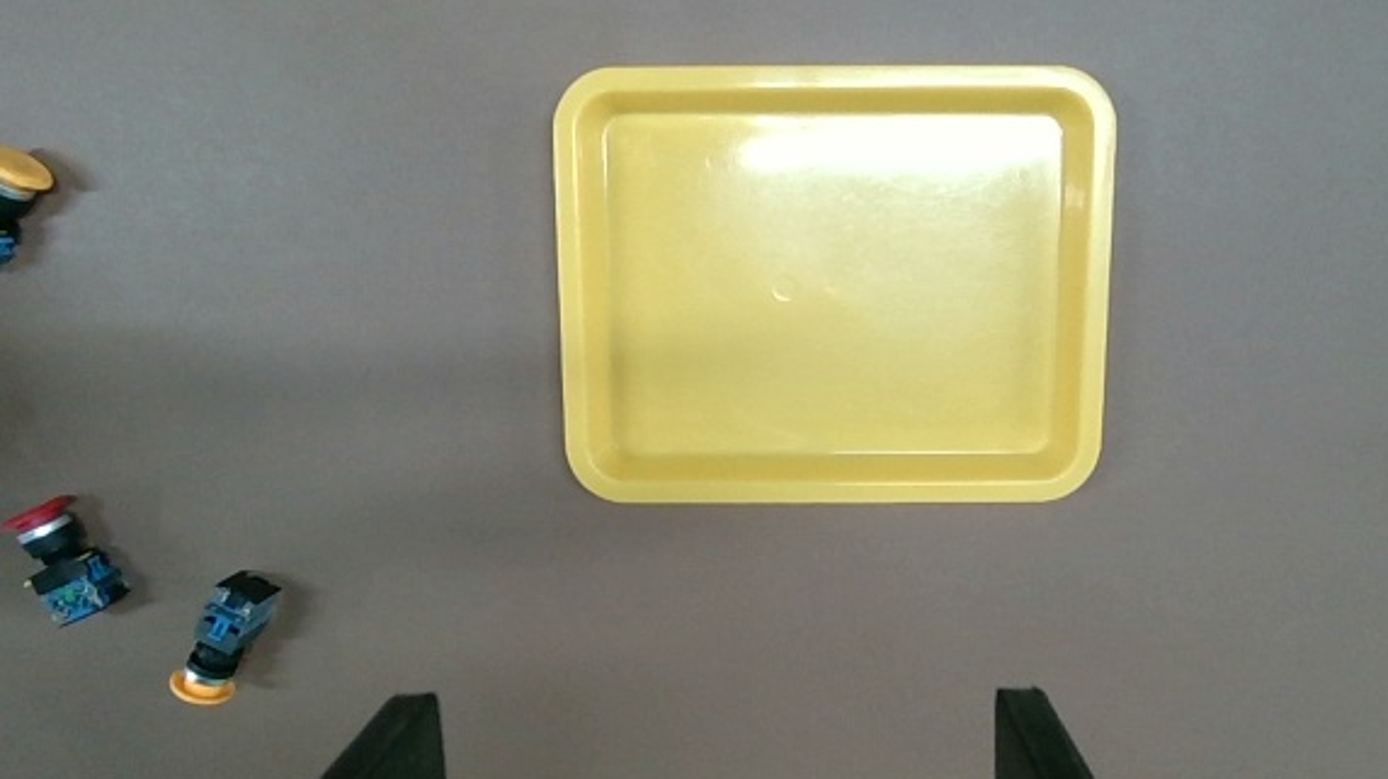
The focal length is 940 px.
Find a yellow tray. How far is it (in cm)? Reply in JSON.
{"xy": [838, 270], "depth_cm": 59.3}
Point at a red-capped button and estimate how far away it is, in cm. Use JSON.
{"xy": [44, 513], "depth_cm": 60.9}
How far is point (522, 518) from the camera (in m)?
0.62
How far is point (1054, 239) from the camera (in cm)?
58.7
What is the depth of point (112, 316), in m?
0.61
